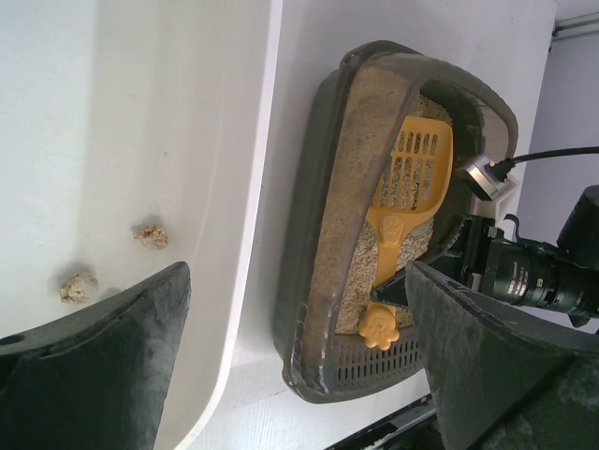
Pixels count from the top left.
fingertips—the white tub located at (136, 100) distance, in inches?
7.7 inches
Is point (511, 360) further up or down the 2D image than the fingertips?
Down
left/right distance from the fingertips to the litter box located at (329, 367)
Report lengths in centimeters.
2.7 centimeters to the right
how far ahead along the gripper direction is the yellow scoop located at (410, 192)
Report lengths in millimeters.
166 millimeters
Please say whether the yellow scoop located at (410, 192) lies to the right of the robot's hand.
Yes
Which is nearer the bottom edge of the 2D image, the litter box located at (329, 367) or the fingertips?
The litter box located at (329, 367)
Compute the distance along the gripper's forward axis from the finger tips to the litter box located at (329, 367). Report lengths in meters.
0.031 meters
